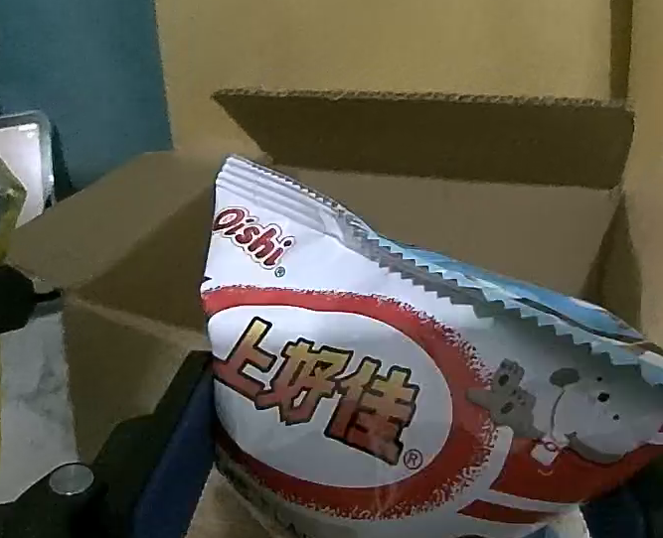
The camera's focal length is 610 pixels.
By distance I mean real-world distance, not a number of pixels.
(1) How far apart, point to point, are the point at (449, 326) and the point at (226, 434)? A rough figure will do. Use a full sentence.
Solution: The direct distance between the point at (449, 326) and the point at (226, 434) works out to 5cm.
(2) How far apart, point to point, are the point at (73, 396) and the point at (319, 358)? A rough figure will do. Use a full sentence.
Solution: The direct distance between the point at (73, 396) and the point at (319, 358) works out to 25cm.
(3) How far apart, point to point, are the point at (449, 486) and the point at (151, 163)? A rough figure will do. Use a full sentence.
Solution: The direct distance between the point at (449, 486) and the point at (151, 163) works out to 45cm.
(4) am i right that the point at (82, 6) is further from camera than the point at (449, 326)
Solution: Yep.
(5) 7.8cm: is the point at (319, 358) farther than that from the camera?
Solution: Yep.
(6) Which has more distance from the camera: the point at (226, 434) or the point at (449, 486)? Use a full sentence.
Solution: Comparing how far the point at (449, 486) and the point at (226, 434) are from the camera, the farther is the point at (226, 434).
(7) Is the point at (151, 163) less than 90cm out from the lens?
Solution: Yep.
